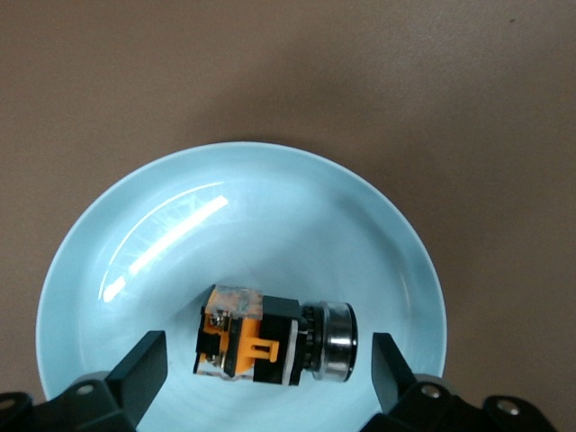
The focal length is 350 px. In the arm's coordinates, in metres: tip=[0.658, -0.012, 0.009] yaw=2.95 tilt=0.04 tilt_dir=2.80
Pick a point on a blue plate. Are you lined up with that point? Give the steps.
Blue plate: at (118, 270)
Going straight down, the gripper lands at: (269, 351)
Error right in the image ≈ -0.070 m
Error up in the image ≈ 0.040 m
Image right, in the arm's axes = (cos(yaw), sin(yaw)) = (cos(2.95), sin(2.95)) = (-0.982, 0.190)
Image up, in the arm's axes = (-sin(yaw), cos(yaw)) = (-0.190, -0.982)
Move = error right × image right + error up × image up = -0.070 × (-0.982, 0.190) + 0.040 × (-0.190, -0.982) = (0.061, -0.053) m
Goal = tip + move = (0.658, -0.012) + (0.061, -0.053) = (0.719, -0.065) m
Length of the move = √(0.061² + (-0.053)²) = 0.081 m
Lined up (within 0.02 m)? 0.081 ≥ 0.02, so no
